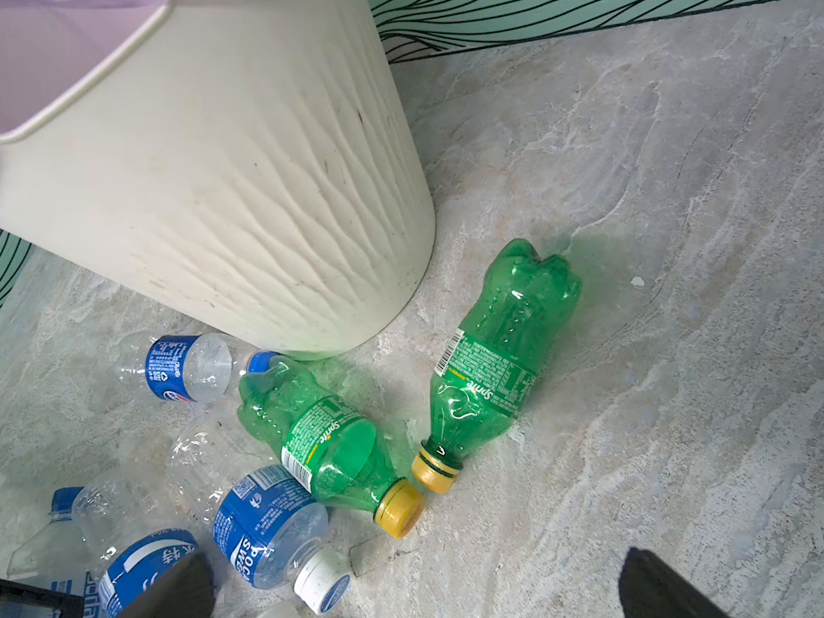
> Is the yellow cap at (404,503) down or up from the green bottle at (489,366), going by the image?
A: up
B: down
B
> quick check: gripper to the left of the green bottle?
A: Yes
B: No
A
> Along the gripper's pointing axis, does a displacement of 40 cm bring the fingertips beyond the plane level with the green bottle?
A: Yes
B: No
A
